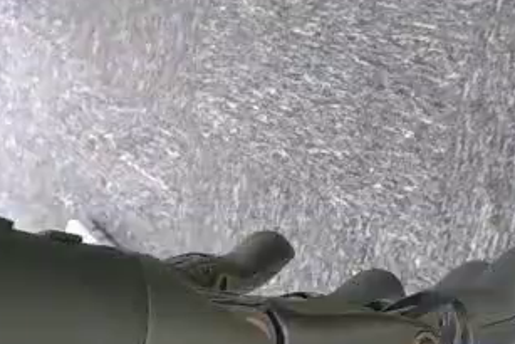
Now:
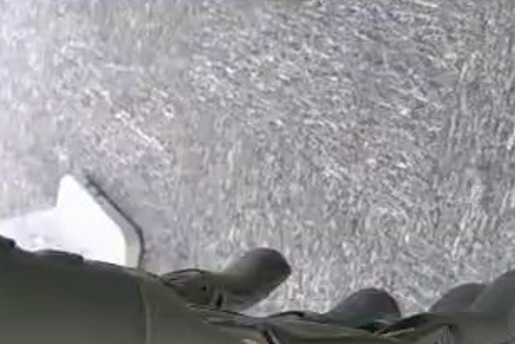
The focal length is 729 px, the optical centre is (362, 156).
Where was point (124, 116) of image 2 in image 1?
[129, 158]
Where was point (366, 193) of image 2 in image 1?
[374, 219]
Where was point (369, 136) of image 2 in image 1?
[374, 162]
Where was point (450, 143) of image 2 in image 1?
[456, 163]
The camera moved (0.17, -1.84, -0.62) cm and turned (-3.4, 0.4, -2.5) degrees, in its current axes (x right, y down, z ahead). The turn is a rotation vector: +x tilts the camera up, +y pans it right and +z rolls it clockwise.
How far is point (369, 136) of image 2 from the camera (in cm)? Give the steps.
Match in image 1: (374, 162)
Lens distortion: small
With the camera's turn undone = (374, 162) rotated by (3.4, -0.4, 2.5) degrees = (370, 119)
Disparity in y = 119 - 136 = -17 px
Pixels from centre = 119 - 156 = -37 px
Depth = (focal length × move down - pixels from centre × move ahead) / disparity = (729 × (-1.84) - (-37) × (-0.62)) / (-17) = (-1341.36 - 22.94) / (-17) = -1364.3 / (-17) = 80.3 cm
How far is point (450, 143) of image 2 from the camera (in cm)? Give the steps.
Match in image 1: (456, 163)
Lens distortion: small
With the camera's turn undone = (456, 163) rotated by (3.4, -0.4, 2.5) degrees = (451, 124)
Disparity in y = 124 - 143 = -19 px
Pixels from centre = 124 - 156 = -32 px
Depth = (focal length × move down - pixels from centre × move ahead) / disparity = (729 × (-1.84) - (-32) × (-0.62)) / (-19) = (-1341.36 - 19.84) / (-19) = -1361.2 / (-19) = 71.6 cm
